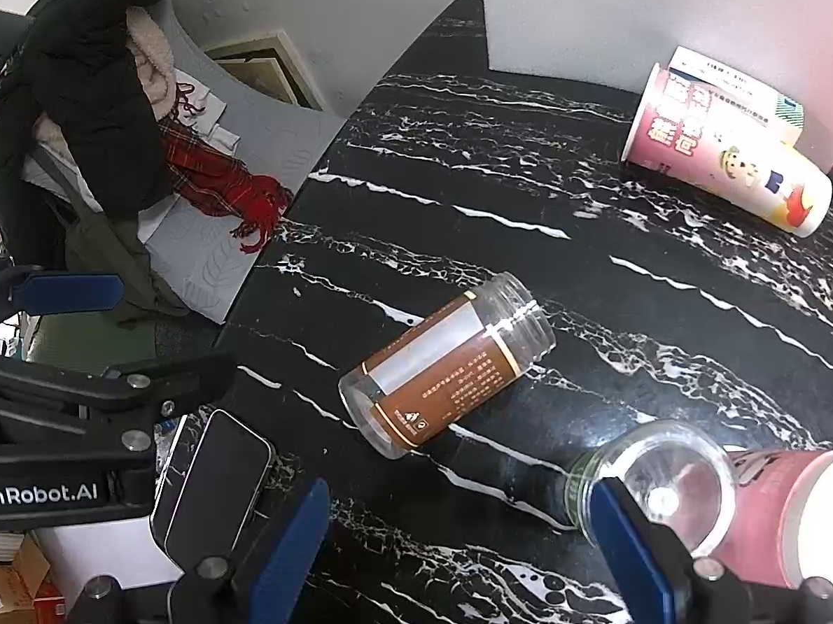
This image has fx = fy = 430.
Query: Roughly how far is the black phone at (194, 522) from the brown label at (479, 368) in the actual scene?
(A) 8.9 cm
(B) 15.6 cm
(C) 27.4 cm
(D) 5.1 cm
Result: (C)
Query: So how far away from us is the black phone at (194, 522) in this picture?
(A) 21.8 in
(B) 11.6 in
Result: (B)
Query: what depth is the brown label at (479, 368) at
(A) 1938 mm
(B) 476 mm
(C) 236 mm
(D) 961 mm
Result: (C)
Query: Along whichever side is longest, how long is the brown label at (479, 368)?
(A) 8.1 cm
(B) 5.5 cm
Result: (A)
